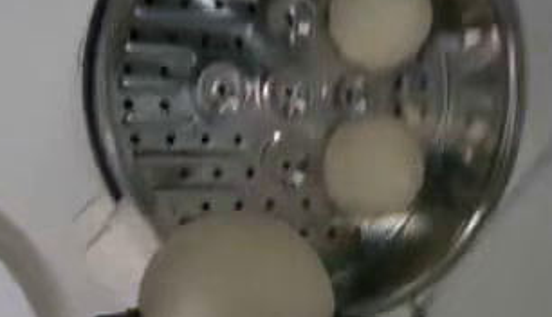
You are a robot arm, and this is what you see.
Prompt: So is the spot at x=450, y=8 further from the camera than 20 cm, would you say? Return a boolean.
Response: True

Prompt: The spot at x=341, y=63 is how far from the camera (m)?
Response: Estimated at 0.441 m.

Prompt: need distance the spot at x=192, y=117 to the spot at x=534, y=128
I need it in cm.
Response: Looks like 48.9 cm.

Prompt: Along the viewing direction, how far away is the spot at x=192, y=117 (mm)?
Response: 400 mm, roughly.

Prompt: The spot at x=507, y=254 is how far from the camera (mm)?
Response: The depth is 658 mm.

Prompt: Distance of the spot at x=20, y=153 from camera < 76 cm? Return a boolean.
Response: True

